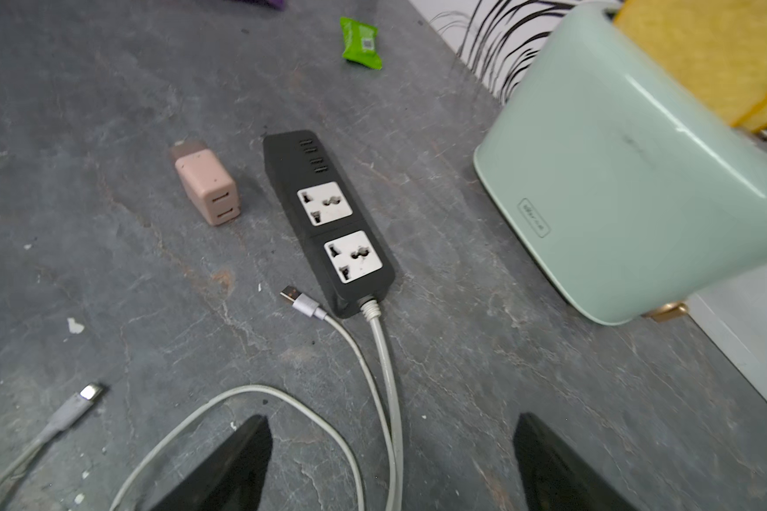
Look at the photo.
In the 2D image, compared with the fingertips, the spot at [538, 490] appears lower.
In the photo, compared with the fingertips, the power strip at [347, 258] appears higher.
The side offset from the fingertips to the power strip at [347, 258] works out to 3.6 centimeters left.
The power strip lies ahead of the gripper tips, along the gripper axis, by 13.4 centimeters.
